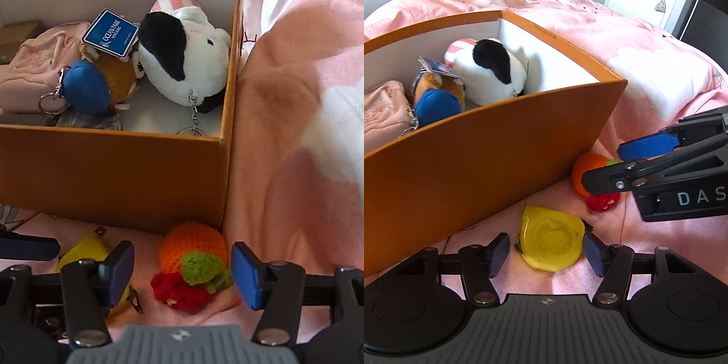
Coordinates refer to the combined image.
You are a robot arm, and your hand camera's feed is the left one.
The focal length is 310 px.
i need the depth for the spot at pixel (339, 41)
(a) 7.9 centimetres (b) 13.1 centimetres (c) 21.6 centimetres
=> c
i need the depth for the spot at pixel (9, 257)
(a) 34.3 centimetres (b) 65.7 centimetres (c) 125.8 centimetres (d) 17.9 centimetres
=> d
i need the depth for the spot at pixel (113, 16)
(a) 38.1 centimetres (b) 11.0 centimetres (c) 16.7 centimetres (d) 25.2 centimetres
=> d
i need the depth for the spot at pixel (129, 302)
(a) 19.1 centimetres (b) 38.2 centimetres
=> a
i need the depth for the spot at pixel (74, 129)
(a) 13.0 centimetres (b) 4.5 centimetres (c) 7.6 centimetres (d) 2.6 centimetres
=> a
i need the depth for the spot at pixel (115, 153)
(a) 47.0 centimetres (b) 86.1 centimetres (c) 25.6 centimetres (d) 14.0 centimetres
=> d
